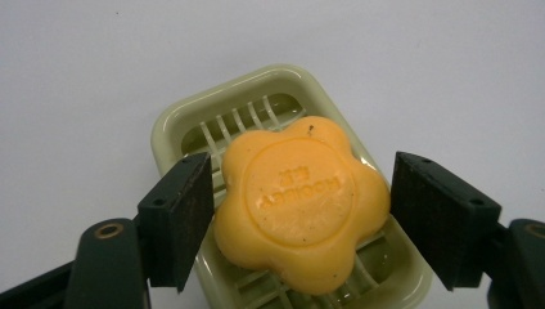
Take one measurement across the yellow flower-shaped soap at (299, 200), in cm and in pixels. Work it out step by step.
Actual size ~ 5.1 cm
Edge pixels: (271, 268), (333, 122)
Size in pixels = sqrt((333 - 271)**2 + (268 - 122)**2) = 159 px
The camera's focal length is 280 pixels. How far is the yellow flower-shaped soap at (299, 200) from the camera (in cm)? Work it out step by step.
Depth = focal length * actual size / size in pixels = 280 * 5.1 / 159 = 9.0 cm
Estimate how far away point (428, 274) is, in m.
0.103
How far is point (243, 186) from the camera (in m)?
0.086
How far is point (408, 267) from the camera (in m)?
0.106
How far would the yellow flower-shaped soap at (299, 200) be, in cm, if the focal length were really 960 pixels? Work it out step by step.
Depth = focal length * actual size / size in pixels = 960 * 5.1 / 159 = 30.8 cm
